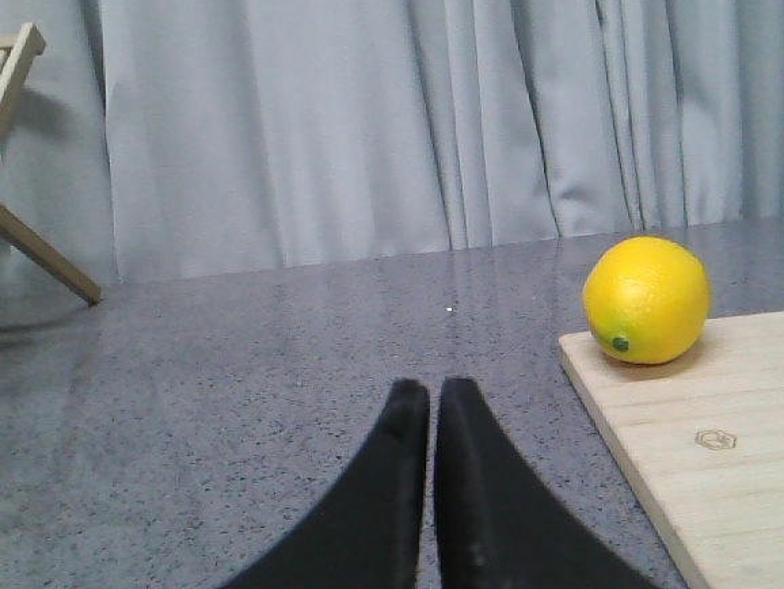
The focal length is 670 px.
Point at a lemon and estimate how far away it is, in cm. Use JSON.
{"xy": [646, 293], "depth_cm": 34.9}
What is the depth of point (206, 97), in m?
0.71
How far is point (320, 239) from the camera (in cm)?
75.9
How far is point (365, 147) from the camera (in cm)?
72.4
